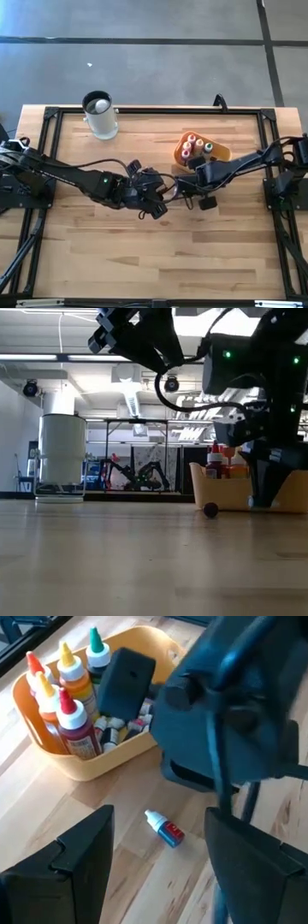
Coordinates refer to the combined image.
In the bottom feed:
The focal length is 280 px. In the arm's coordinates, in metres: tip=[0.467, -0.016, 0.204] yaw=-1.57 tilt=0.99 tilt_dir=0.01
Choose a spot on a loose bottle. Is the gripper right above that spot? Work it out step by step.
Loose bottle: at (164, 828)
Spot straight below the gripper: (155, 911)
Offset right in the picture ≈ 0.012 m
Offset up in the picture ≈ 0.074 m
Picture right, in the arm's axes = (cos(yaw), sin(yaw)) = (cos(-1.57), sin(-1.57)) = (0.001, -1.000)
Picture up, in the arm's axes = (-sin(yaw), cos(yaw)) = (1.000, 0.001)
Move = offset right · picture right + offset up · picture up = 0.012 · (0.001, -1.000) + 0.074 · (1.000, 0.001) = (0.074, -0.012) m
Goal = tip + move = (0.467, -0.016) + (0.074, -0.012) = (0.541, -0.028) m
Distance to move = √(0.074² + (-0.012)²) = 0.075 m
Lined up (within 0.02 m)? 0.075 ≥ 0.02, so no
